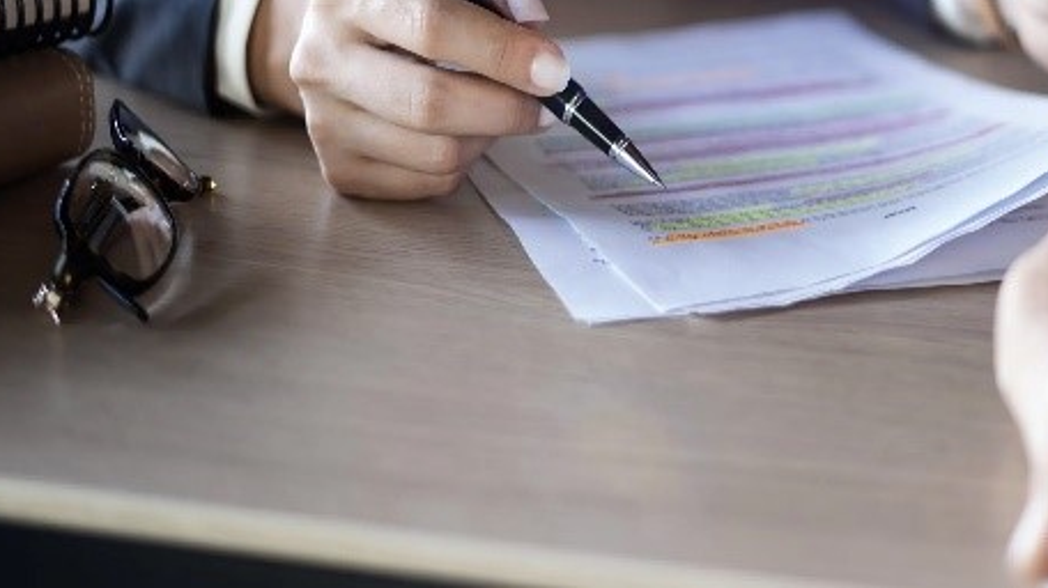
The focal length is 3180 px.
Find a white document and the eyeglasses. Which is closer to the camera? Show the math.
White document: at (798, 159), depth ≈ 108.9 cm
Eyeglasses: at (118, 217), depth ≈ 98.1 cm
Depths: 98.1 < 108.9
Answer: eyeglasses
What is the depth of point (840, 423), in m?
0.892
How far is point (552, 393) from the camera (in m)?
0.903
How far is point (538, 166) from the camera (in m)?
1.092
